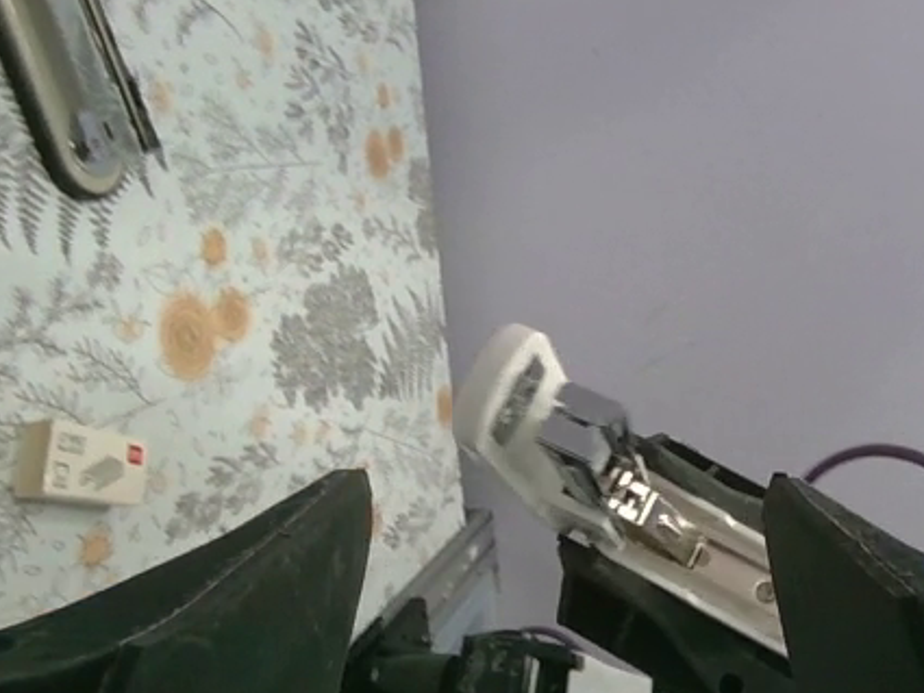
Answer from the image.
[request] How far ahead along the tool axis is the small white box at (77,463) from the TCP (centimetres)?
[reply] 11.6 cm
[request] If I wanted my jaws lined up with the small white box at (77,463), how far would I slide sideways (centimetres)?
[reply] 20.4 cm to the left
